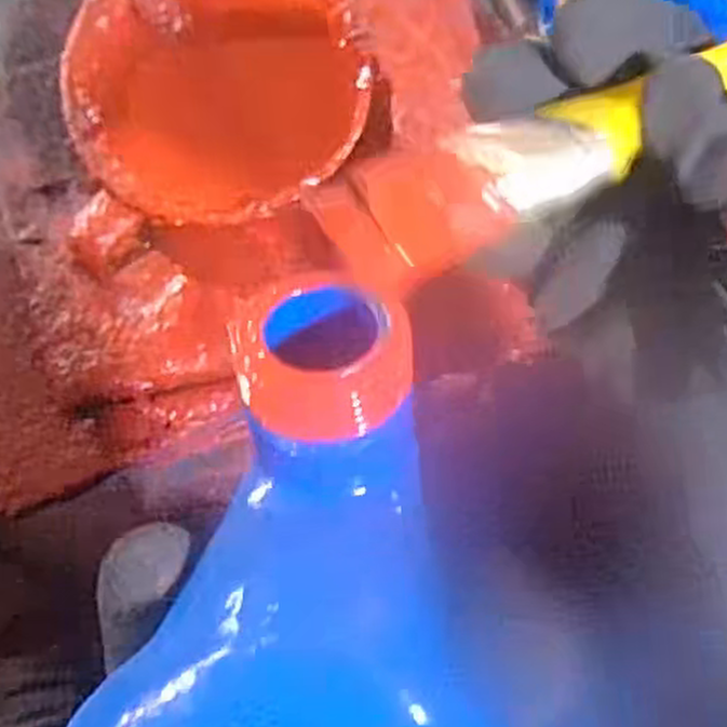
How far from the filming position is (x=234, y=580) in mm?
156

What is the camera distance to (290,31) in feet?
1.378

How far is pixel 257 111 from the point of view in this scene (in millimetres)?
413

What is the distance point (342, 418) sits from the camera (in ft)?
0.528

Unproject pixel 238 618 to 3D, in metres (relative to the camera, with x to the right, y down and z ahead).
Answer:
(-0.022, 0.046, 0.152)

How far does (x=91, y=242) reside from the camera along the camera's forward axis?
1.277 feet

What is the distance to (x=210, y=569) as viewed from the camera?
157 mm

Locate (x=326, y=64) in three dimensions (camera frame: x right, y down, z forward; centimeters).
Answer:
(-1.5, -13.4, 41.7)

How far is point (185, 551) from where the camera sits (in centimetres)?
16.1

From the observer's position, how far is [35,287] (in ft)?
1.579

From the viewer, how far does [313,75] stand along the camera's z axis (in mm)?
418
